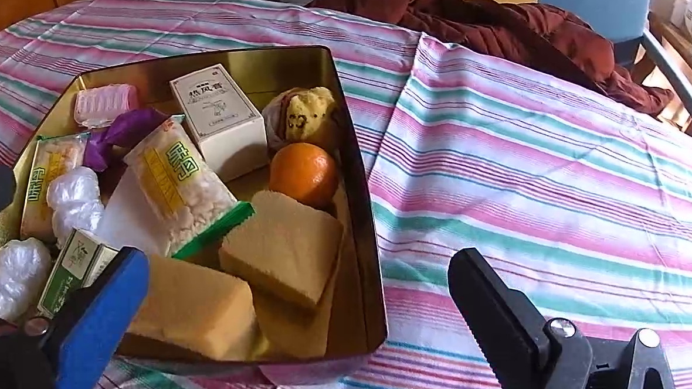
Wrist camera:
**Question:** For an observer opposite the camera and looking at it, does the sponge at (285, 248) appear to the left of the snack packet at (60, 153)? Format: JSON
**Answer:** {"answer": "yes"}

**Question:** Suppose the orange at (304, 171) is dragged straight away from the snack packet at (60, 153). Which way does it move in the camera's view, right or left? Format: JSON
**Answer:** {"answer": "right"}

